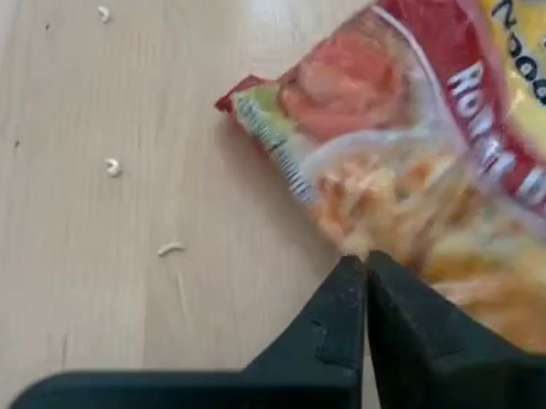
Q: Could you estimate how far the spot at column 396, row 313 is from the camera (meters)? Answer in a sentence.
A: From where the picture was taken, the spot at column 396, row 313 is about 0.073 meters away.
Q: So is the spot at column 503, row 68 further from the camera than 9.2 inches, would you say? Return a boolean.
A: False
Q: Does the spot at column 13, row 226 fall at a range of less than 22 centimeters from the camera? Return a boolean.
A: True
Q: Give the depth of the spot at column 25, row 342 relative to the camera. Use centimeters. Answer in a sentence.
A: Seen from the camera, the spot at column 25, row 342 lies at a depth of 10.9 centimeters.
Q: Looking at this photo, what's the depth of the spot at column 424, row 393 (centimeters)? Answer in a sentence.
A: In camera coordinates, the spot at column 424, row 393 has a depth of 5.9 centimeters.
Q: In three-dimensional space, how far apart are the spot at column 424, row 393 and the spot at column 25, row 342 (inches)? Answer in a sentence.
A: The segment joining the spot at column 424, row 393 and the spot at column 25, row 342 has a length of 3.6 inches.
